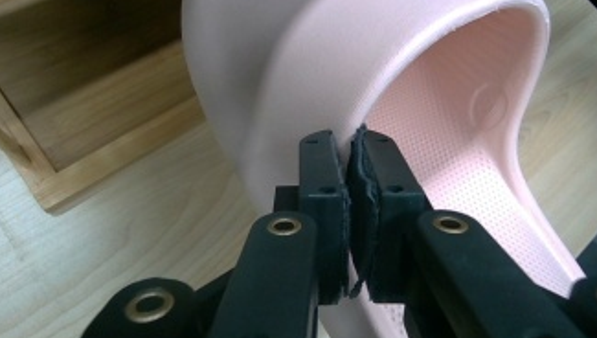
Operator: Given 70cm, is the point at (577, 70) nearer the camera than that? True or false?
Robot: true
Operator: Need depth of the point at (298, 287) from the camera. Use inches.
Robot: about 2.4in
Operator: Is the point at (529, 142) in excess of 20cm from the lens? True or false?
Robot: true
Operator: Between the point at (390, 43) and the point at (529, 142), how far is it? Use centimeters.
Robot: about 34.8cm
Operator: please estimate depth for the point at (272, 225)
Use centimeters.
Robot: about 7.9cm
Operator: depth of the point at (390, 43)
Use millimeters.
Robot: about 115mm
